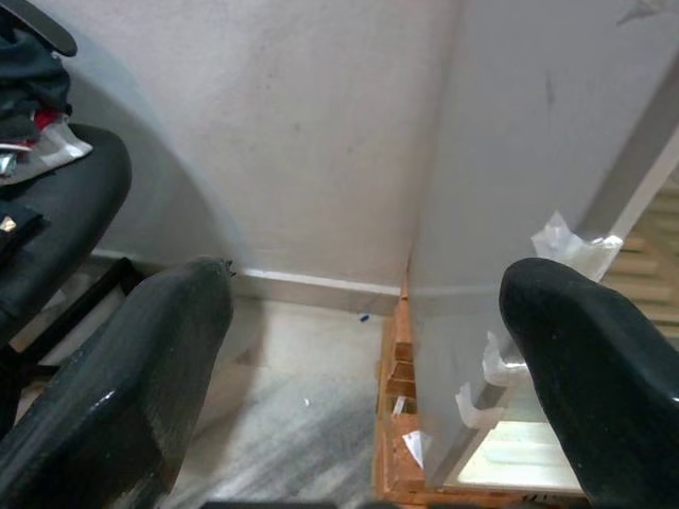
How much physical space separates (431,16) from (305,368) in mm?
677

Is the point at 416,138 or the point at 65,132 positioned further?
the point at 416,138

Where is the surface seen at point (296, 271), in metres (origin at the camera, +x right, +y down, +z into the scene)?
(-0.104, 0.037, 0.954)

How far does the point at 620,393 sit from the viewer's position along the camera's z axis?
0.211 ft

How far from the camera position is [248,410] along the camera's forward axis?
2.766 feet

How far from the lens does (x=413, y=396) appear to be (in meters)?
0.763

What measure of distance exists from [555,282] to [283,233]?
2.677 ft

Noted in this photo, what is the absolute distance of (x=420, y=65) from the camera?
0.626m

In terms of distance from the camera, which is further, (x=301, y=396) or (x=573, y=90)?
(x=301, y=396)

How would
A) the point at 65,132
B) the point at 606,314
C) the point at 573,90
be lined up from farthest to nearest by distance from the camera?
1. the point at 65,132
2. the point at 573,90
3. the point at 606,314

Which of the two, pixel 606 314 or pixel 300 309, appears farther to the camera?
pixel 300 309

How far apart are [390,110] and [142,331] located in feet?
2.192

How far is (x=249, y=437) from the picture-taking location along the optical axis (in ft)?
2.660

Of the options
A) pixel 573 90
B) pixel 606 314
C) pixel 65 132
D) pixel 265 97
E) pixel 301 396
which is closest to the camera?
pixel 606 314

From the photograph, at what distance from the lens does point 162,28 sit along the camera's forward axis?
63.5 cm

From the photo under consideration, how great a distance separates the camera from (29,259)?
19.05 inches

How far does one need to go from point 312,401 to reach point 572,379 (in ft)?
2.747

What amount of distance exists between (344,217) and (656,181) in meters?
0.647

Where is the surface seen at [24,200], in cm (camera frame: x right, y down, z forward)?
(-38.2, -6.5, 51.6)

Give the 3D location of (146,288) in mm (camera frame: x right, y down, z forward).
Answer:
(-35, 6, 76)

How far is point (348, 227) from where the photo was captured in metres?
0.854

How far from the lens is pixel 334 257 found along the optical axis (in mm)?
911
